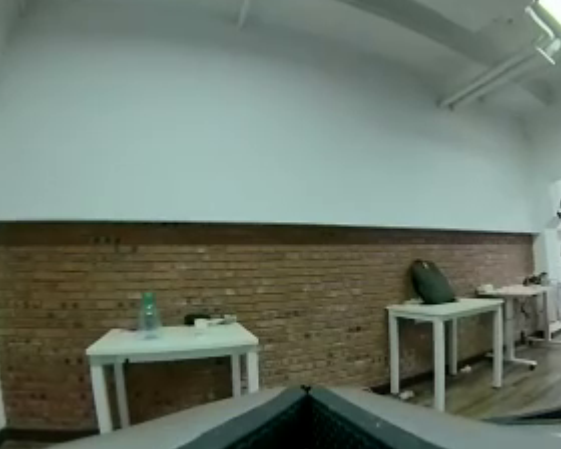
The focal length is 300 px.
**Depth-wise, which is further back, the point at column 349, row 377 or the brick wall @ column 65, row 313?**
The point at column 349, row 377.

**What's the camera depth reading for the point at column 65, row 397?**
Around 5.1 ft.

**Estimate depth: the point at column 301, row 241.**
Around 7.4 ft.

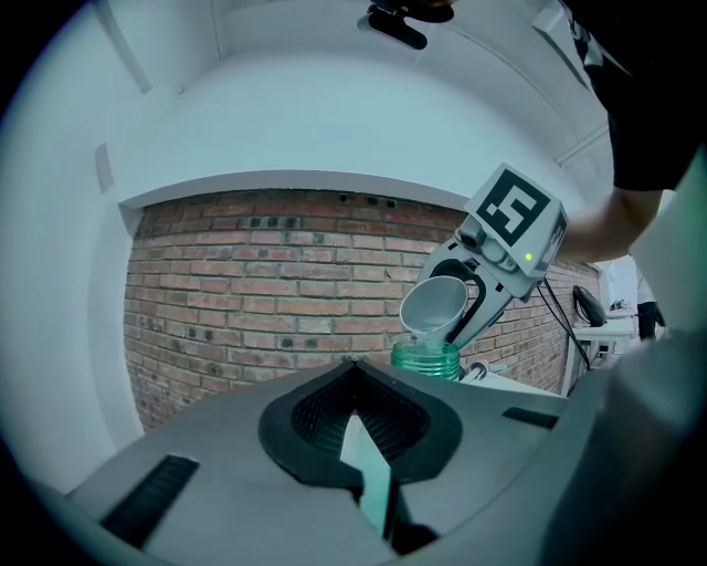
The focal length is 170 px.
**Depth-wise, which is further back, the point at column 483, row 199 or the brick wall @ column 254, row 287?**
The brick wall @ column 254, row 287.

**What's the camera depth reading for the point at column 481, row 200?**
Around 0.4 ft.

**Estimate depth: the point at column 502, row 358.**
Around 2.0 ft.

